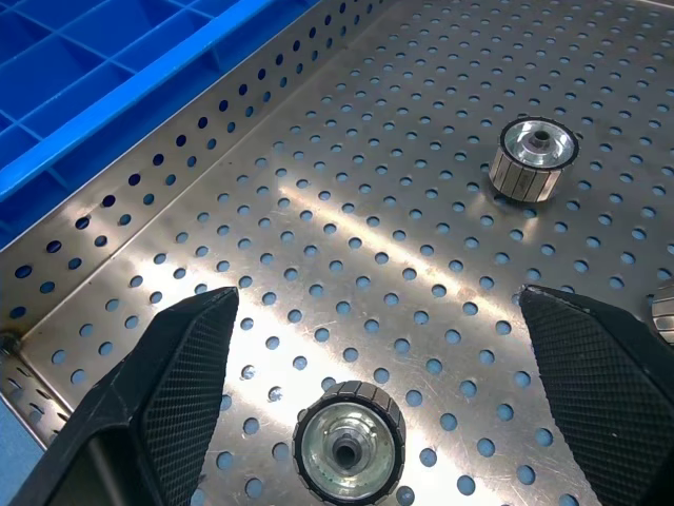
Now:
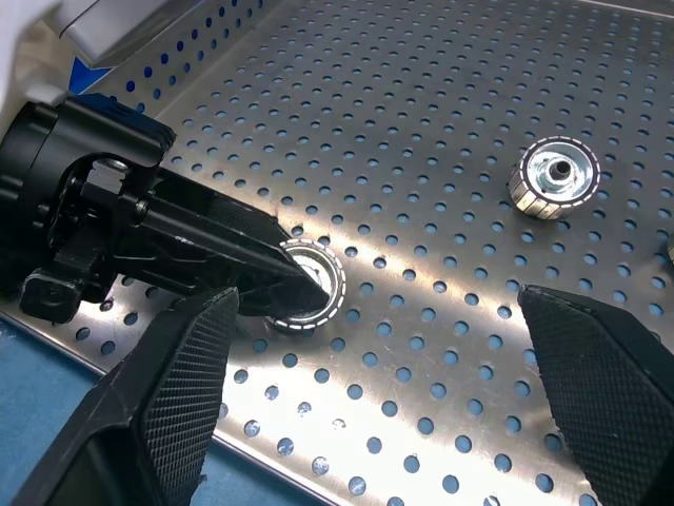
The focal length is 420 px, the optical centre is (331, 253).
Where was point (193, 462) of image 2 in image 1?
on the gripper
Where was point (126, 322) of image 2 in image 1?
hidden
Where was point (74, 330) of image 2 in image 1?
hidden
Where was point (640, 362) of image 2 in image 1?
on the gripper
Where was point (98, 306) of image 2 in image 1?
hidden
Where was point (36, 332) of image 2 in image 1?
hidden
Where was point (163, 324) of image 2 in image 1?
on the gripper
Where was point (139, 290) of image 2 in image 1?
hidden
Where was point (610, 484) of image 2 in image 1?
on the gripper
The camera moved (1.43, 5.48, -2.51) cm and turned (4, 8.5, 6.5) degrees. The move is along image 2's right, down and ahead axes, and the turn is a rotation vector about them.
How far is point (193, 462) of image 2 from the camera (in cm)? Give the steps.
Same point in image 1: it moves with the camera, so can't triangulate
Depth ≈ 7.5 cm
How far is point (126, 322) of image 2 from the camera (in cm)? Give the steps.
Same point in image 1: hidden, so can't triangulate
Depth ≈ 18.7 cm
